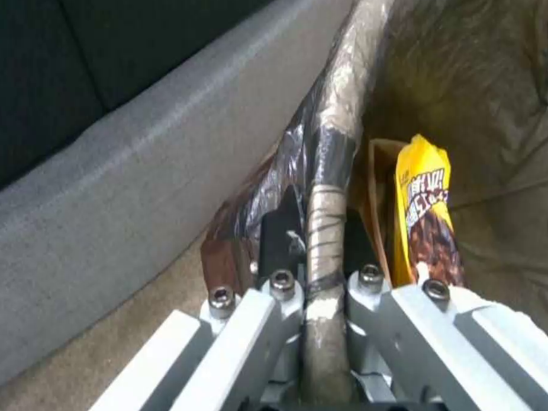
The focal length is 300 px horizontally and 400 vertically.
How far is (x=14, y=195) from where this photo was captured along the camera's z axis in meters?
0.22

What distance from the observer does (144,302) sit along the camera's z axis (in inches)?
14.76

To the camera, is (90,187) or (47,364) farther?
(47,364)

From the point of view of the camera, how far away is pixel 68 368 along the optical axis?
333 millimetres

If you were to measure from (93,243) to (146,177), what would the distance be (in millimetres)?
72

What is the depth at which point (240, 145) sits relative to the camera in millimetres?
426

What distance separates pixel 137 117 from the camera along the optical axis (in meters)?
0.27

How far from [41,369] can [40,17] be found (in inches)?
11.46

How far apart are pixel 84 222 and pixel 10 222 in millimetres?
55

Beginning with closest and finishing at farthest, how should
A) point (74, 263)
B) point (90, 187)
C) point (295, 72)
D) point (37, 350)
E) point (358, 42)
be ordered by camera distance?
point (358, 42)
point (90, 187)
point (74, 263)
point (37, 350)
point (295, 72)

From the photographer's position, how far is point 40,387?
323 mm

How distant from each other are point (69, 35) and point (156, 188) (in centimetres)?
12.9

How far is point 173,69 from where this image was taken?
1.013 ft

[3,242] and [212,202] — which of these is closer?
[3,242]

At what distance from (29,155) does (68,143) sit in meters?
0.03

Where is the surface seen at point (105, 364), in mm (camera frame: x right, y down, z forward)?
(-199, 141, 338)

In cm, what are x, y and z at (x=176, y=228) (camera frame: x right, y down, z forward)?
(-12.8, 2.3, 38.1)

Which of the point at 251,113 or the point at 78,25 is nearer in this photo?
the point at 78,25

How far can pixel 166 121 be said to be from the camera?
28.8 cm

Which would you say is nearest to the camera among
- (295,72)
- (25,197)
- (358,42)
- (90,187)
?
(358,42)

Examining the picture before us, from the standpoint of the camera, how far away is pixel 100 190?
265 millimetres

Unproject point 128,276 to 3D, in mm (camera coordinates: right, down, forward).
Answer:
(-178, 65, 354)

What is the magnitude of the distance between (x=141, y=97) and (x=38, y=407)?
0.927 feet
